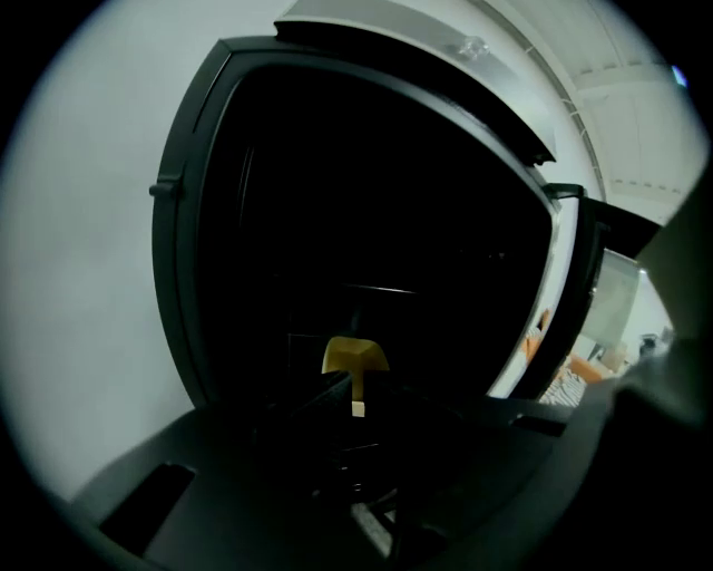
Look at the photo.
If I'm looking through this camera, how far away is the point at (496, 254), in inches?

7.1 inches

